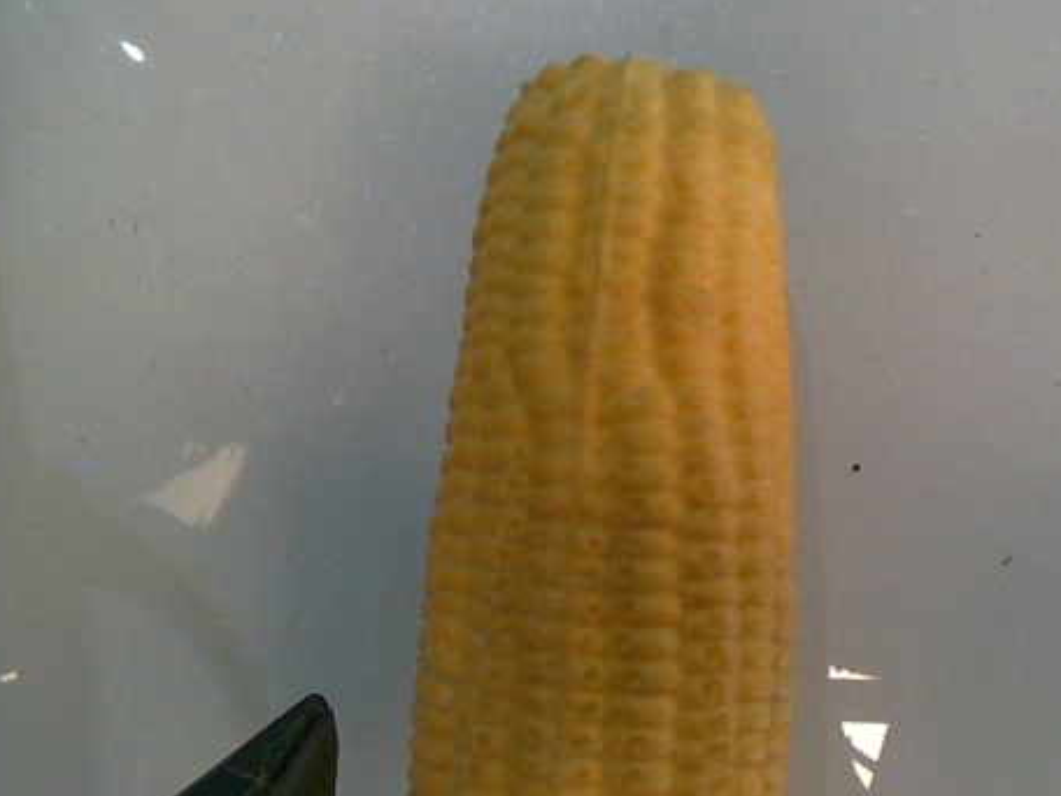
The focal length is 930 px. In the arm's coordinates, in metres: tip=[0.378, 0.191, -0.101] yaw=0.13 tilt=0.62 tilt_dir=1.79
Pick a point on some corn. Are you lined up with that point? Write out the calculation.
Corn: at (620, 543)
Spot straight below the gripper: (711, 729)
Error right in the picture ≈ -0.011 m
Error up in the picture ≈ 0.022 m
Picture right, in the arm's axes = (cos(yaw), sin(yaw)) = (cos(0.13), sin(0.13)) = (0.992, 0.130)
Picture up, in the arm's axes = (-sin(yaw), cos(yaw)) = (-0.130, 0.992)
Move = error right × picture right + error up × picture up = -0.011 × (0.992, 0.130) + 0.022 × (-0.130, 0.992) = (-0.014, 0.020) m
New position = tip + move = (0.378, 0.191) + (-0.014, 0.020) = (0.364, 0.211) m
Distance to move = √((-0.014)² + 0.020²) = 0.024 m
Lined up (within 0.02 m)? 0.024 ≥ 0.02, so no
